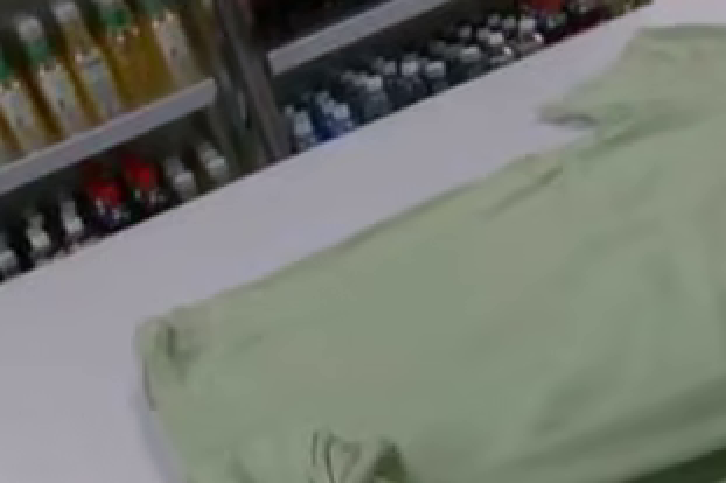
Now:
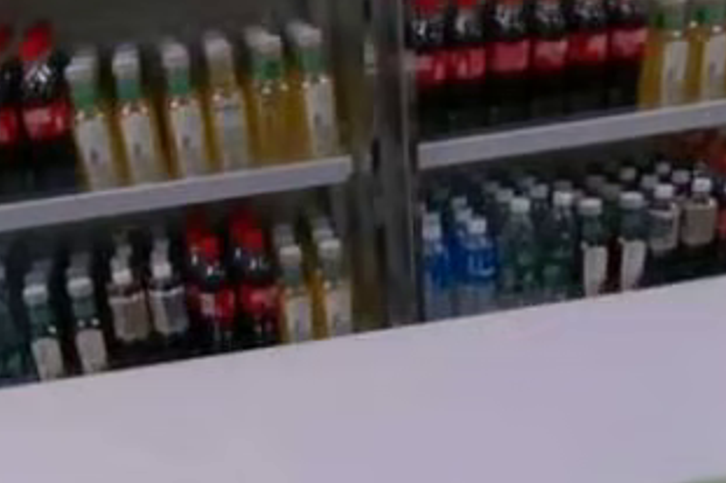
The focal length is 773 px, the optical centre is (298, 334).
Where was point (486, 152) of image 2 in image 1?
[331, 44]
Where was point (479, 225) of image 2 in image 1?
[343, 111]
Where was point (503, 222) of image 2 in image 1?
[364, 104]
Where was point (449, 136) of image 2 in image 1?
[294, 38]
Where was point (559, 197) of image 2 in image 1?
[406, 68]
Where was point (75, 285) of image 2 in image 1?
[0, 260]
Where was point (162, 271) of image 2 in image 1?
[74, 227]
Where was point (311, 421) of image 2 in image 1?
[190, 246]
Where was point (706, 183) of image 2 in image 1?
[530, 22]
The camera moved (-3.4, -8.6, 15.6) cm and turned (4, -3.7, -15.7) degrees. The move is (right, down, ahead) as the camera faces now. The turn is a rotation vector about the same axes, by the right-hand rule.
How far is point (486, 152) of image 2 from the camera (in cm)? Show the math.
Match in image 1: (331, 44)
Lens distortion: small
With the camera's turn undone = (331, 44) rotated by (-4, 3.7, 15.7) degrees = (448, 127)
Parallax in x = 448 - 486 = -38 px
Pixels from centre = 448 - 298 = 150 px
Depth = (focal length * move right - pixels from centre * move ahead) / parallax = (773 * (-3.4) - 150 * 15.6) / (-38) = (-2628.2 - 2340) / (-38) = -4968.2 / (-38) = 130.7 cm
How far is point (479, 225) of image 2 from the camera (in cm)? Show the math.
Match in image 1: (343, 111)
Lens distortion: small
With the camera's turn undone = (343, 111) rotated by (-4, 3.7, 15.7) degrees = (443, 193)
Parallax in x = 443 - 479 = -36 px
Pixels from centre = 443 - 298 = 145 px
Depth = (focal length * move right - pixels from centre * move ahead) / parallax = (773 * (-3.4) - 145 * 15.6) / (-36) = (-2628.2 - 2262) / (-36) = -4890.2 / (-36) = 135.8 cm
